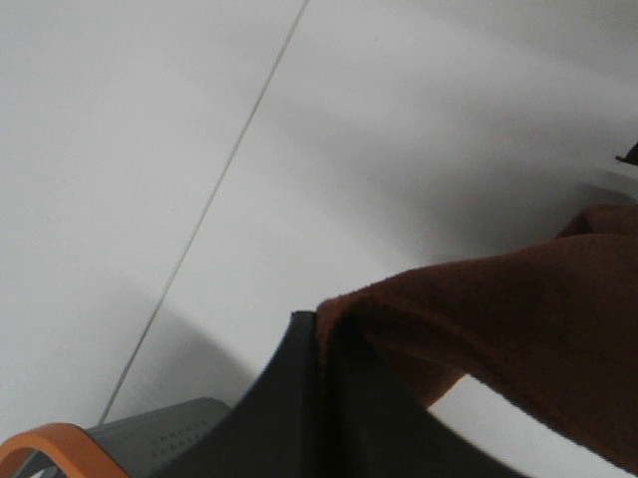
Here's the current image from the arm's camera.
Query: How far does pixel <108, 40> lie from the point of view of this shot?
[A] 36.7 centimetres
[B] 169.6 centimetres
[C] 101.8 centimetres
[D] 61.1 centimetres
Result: [D]
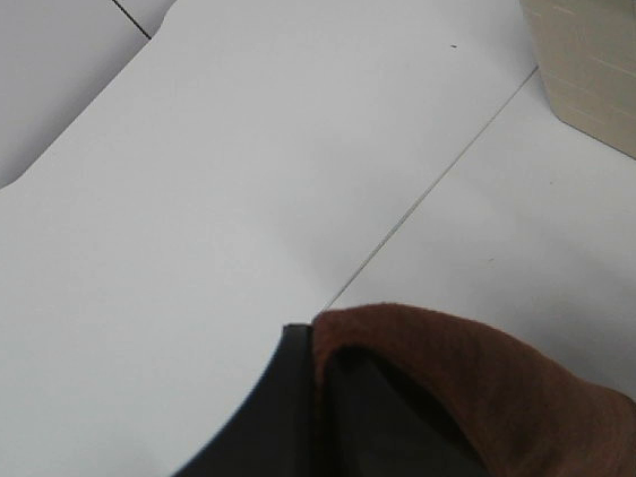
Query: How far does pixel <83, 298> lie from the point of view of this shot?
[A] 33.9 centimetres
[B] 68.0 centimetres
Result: [B]
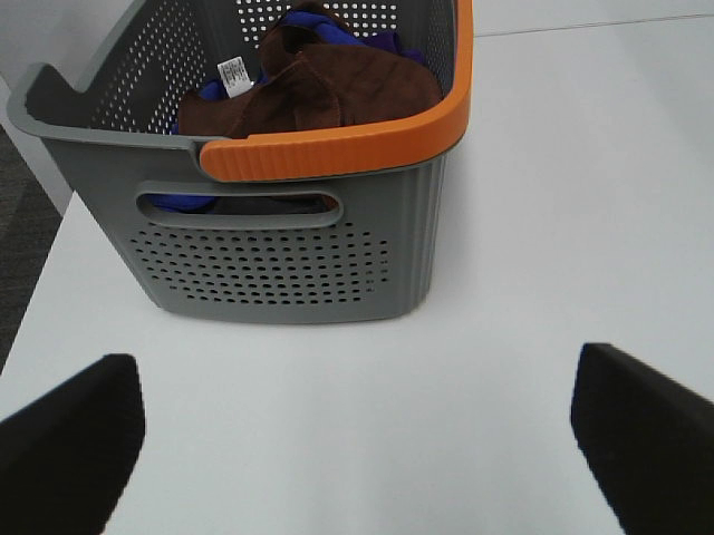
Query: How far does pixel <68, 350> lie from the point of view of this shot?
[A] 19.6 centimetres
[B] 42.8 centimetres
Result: [B]
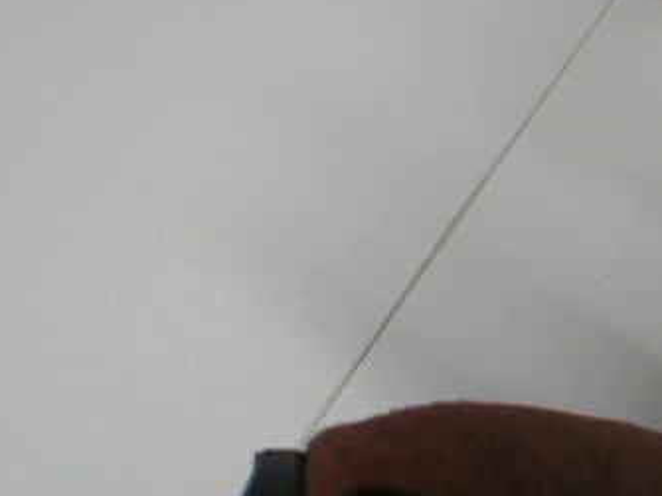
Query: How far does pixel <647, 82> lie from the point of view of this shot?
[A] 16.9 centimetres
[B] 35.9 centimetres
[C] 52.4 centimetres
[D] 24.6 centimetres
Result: [C]
